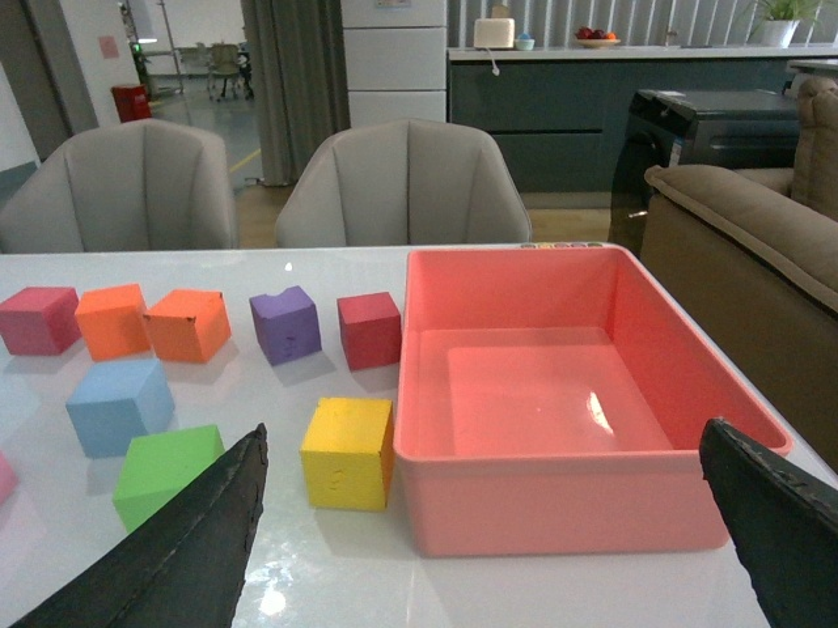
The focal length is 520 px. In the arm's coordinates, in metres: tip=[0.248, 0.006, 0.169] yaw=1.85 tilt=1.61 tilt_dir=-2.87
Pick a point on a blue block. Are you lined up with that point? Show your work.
Blue block: at (118, 407)
Going straight down, the gripper lands: below the image
Error right in the image ~ -0.265 m
Error up in the image ~ 0.270 m
Image right, in the arm's axes = (cos(yaw), sin(yaw)) = (cos(1.85), sin(1.85)) = (-0.276, 0.961)
Image up, in the arm's axes = (-sin(yaw), cos(yaw)) = (-0.961, -0.276)
Move = error right * image right + error up * image up = -0.265 * (-0.276, 0.961) + 0.270 * (-0.961, -0.276) = (-0.186, -0.329) m
Goal = tip + move = (0.248, 0.006) + (-0.186, -0.329) = (0.062, -0.323) m
Distance to move = sqrt((-0.186)**2 + (-0.329)**2) = 0.378 m
Lined up (within 0.02 m)? 0.378 >= 0.02, so no
